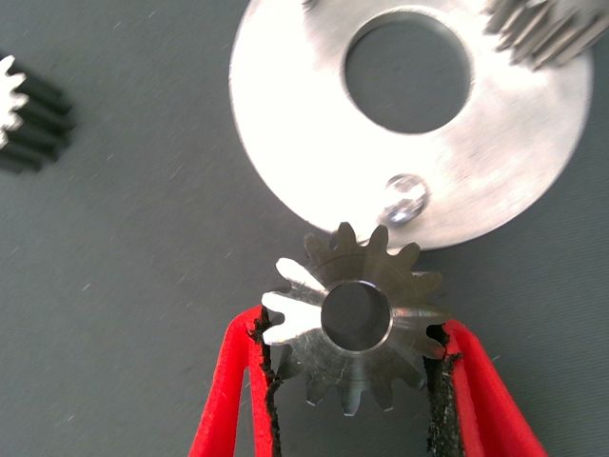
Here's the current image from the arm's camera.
[request] Which side, left or right, should the arm veer to avoid clipping the bare carrier pin? Return JSON.
[reply] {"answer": "left"}
[request] If an outpainting tool extended the scene outward past the silver disc, away from the bare carrier pin, which border would grow, left or right? Return JSON.
[reply] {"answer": "left"}
[request] Which fits the blank to make this true, farther from or closer to: 'the planetary gear is ___ the camera than the silver disc'? Return JSON.
[reply] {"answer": "closer to"}
[request] For a loop over y counting up from 0 in top-left-origin pixel coordinates, which is reached first, the planetary gear or the bare carrier pin? Return JSON.
[reply] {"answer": "the bare carrier pin"}
